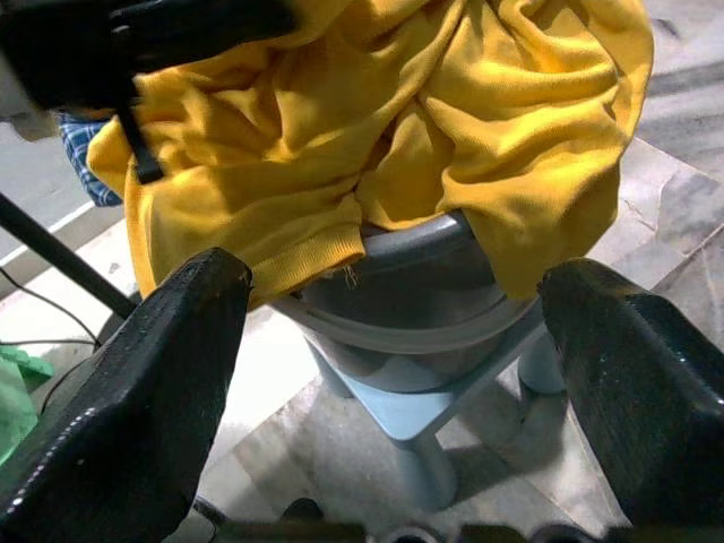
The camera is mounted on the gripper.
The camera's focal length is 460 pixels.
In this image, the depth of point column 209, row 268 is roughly 8.8 cm.
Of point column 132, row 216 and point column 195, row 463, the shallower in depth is point column 195, row 463.
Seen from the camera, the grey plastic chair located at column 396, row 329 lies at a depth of 27.9 cm.
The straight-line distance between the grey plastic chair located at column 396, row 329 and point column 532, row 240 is 9.8 cm.
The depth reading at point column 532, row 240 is 22.0 cm.
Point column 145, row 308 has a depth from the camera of 7.4 cm.
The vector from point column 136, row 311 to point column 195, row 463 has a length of 2.6 cm.
